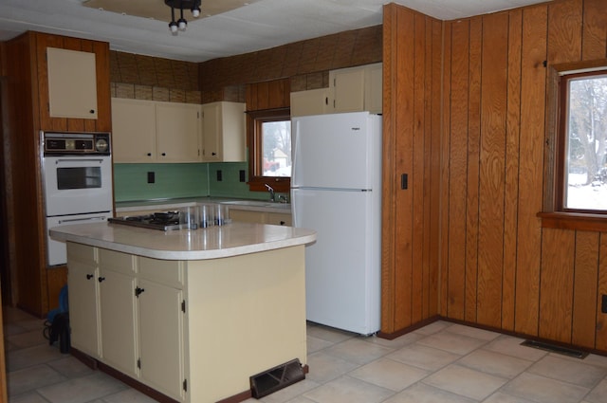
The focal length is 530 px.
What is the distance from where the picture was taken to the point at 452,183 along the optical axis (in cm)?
425

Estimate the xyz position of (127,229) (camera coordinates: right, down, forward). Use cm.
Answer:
(-110, 18, 331)

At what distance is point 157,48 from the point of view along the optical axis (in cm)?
514

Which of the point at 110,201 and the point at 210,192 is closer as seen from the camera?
the point at 110,201

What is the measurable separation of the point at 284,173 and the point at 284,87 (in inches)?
34.9

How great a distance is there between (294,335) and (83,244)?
140 cm

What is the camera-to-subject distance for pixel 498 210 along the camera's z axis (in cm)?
398

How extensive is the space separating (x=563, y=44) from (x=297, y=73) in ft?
7.33

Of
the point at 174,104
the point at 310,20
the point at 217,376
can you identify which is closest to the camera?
the point at 217,376

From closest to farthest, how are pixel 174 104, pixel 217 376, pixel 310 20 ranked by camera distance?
pixel 217 376 < pixel 310 20 < pixel 174 104

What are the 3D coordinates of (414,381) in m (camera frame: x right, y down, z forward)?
(0.67, 1.08, 3.16)

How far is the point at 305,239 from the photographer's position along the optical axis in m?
2.98

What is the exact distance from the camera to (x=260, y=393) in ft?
9.51

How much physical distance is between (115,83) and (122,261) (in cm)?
277

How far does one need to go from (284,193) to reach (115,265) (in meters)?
2.63

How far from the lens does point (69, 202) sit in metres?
4.55

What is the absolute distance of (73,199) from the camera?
4.57m

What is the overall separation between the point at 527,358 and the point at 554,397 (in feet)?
1.92

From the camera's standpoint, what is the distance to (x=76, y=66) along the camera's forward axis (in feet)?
15.0

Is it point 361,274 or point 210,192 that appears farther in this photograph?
point 210,192

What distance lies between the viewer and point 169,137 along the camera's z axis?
567cm

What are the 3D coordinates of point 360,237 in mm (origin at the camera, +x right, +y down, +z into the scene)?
(419, 263, 3867)
